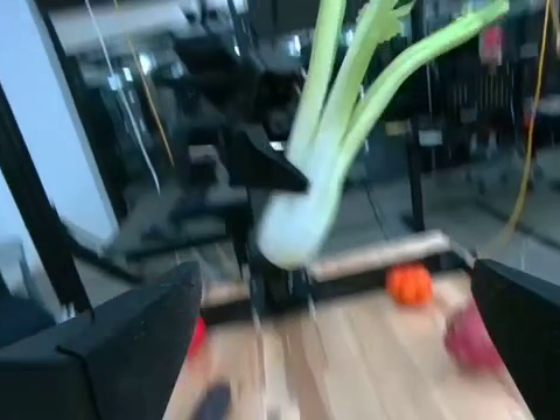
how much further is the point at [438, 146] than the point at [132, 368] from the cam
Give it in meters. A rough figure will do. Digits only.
2.16
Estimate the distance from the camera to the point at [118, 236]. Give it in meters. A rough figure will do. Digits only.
1.16
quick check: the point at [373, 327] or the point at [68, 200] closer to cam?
point at [373, 327]
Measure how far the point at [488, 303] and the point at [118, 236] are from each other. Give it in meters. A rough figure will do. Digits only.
1.19
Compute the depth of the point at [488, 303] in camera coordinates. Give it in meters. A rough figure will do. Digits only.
0.09
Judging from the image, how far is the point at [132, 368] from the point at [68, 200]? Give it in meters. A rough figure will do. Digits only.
3.58
